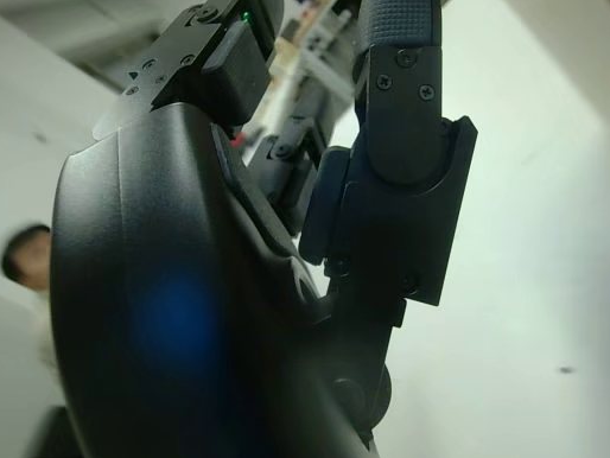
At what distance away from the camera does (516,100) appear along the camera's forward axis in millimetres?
261

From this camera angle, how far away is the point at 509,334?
7.04 inches

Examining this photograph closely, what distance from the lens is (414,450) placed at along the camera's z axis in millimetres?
199

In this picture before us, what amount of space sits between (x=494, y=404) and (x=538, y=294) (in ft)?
0.19

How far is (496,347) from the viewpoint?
0.18 meters

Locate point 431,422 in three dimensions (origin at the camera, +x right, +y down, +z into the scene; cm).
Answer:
(6.9, 10.4, 19.7)

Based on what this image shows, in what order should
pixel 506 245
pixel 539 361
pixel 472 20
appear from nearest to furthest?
pixel 539 361
pixel 506 245
pixel 472 20

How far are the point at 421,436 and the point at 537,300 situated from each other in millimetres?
95

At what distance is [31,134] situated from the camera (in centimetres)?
217.8

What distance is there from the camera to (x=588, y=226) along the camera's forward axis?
0.17 m

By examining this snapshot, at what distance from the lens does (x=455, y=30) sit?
17.52 inches

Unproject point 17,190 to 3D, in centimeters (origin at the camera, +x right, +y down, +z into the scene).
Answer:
(-157.5, -21.5, 198.1)

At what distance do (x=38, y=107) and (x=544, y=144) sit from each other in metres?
2.89

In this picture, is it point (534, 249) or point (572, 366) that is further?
point (534, 249)

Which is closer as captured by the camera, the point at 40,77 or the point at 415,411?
the point at 415,411

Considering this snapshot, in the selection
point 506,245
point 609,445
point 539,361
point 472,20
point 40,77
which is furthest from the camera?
point 40,77

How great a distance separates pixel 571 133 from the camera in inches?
7.97

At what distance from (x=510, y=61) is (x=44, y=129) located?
271.7 centimetres

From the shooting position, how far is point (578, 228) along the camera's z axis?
0.564 ft

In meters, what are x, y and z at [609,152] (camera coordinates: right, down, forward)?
(0.161, -0.040, 0.175)

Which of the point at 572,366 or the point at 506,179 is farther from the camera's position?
the point at 506,179

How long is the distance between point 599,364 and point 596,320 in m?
0.02

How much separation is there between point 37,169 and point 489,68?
8.231 feet
